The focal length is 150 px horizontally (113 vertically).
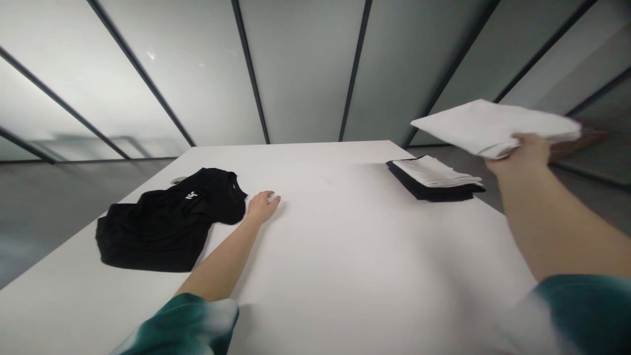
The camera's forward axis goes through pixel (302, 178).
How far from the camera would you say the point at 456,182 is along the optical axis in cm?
47.1

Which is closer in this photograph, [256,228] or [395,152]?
[256,228]

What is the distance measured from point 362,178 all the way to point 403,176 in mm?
152

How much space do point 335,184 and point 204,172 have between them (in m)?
0.558

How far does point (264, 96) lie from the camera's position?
1661 millimetres

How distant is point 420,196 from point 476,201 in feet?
0.612

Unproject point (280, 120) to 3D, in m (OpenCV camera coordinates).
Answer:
(-0.262, -0.925, 1.841)

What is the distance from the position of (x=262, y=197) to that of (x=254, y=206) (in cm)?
4.0

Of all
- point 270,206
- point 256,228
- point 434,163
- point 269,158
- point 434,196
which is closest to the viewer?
point 256,228

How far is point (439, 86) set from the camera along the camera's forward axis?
1653 mm

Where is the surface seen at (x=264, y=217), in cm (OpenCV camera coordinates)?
(-10.3, 14.4, 42.2)

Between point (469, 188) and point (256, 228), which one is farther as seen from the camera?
point (469, 188)

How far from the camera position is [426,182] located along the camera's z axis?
49.4 centimetres

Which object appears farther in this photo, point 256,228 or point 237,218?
point 237,218

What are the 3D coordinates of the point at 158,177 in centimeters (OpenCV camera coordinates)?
(-60.2, -0.2, 64.4)

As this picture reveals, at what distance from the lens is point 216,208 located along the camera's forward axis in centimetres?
47.8

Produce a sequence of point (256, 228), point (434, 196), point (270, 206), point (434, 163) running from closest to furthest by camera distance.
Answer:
point (256, 228) → point (270, 206) → point (434, 196) → point (434, 163)

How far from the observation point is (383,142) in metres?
0.935

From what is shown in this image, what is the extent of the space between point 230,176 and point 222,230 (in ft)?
0.981

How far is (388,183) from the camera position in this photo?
58.9 cm

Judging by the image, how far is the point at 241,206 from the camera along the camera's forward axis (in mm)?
499

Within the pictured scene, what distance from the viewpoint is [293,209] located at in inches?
18.45

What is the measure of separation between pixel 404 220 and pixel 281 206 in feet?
1.168
